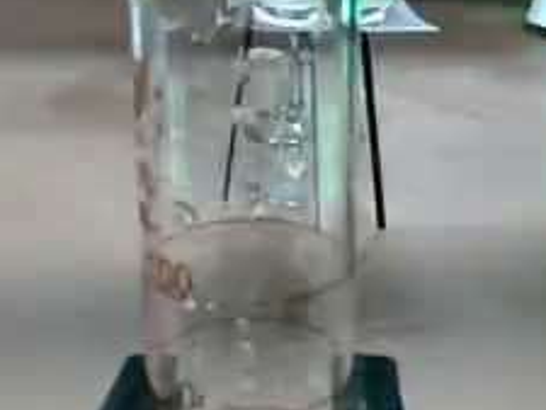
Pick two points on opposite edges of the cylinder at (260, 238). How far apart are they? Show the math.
Physical span ≈ 2.9 cm
Opposite edges: (141, 238), (353, 238)
Span in pixels = 353 − 141 = 212 px
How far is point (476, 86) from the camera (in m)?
0.933
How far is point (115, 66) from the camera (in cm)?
96.0
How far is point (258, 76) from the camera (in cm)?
11.8
